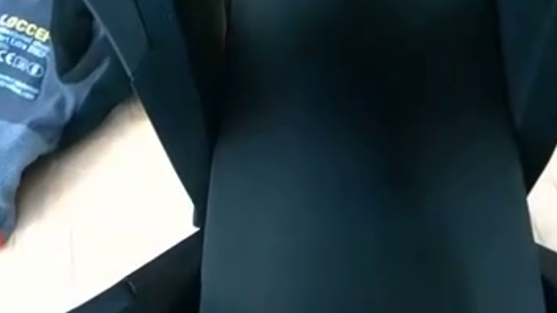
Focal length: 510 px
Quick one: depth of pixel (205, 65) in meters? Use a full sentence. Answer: The distance between the camera and pixel (205, 65) comes out to 0.088 m.
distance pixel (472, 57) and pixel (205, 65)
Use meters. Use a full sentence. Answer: Taking depth into account, pixel (472, 57) and pixel (205, 65) are 0.045 m apart.
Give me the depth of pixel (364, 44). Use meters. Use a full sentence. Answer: The depth of pixel (364, 44) is 0.088 m.
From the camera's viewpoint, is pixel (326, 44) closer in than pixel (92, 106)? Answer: Yes
